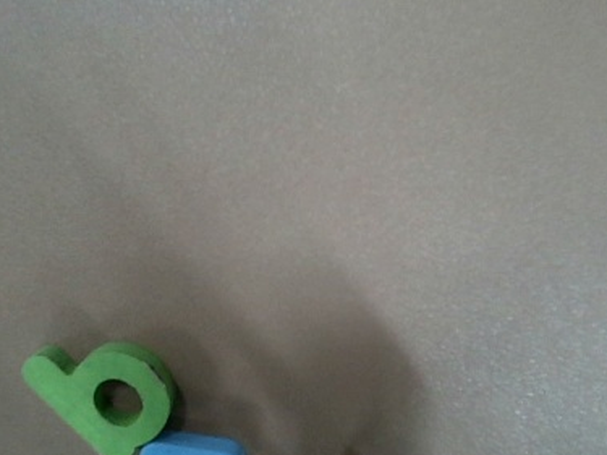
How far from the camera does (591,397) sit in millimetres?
146

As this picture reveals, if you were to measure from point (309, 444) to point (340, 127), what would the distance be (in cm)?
7.4

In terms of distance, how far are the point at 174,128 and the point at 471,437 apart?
0.324 feet

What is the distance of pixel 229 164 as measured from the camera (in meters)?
0.14

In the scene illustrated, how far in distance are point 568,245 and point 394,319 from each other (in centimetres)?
4.2

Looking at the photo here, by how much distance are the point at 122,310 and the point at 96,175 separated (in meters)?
0.03

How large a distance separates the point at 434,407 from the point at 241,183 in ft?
0.22

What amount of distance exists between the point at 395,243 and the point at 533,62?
0.05 metres

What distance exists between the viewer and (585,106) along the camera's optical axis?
138 mm

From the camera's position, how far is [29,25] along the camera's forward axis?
0.442 feet

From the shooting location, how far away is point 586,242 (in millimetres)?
141

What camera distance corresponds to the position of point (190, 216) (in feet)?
0.46

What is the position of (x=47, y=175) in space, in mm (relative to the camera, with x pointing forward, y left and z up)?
(138, 57, 12)

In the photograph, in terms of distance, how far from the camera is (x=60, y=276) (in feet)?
0.46

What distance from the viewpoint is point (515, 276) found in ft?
0.47

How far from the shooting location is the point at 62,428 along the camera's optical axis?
0.15 metres

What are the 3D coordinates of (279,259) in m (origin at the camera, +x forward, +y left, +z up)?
(0.141, 0.006, -0.007)

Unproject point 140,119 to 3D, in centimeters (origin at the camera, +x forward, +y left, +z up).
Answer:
(13.7, 3.6, 2.3)
